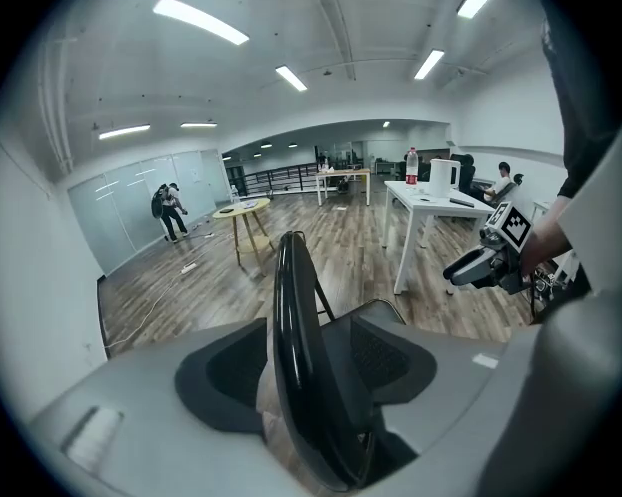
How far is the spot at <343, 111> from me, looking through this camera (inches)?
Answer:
It's 123.7 inches away.
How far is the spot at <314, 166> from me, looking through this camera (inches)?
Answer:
It's 182.5 inches away.
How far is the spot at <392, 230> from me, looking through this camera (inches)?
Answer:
It's 78.8 inches away.
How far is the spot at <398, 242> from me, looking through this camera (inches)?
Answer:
It's 67.9 inches away.
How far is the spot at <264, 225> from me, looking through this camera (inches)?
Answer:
It's 109.9 inches away.
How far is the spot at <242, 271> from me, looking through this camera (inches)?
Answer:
It's 63.9 inches away.
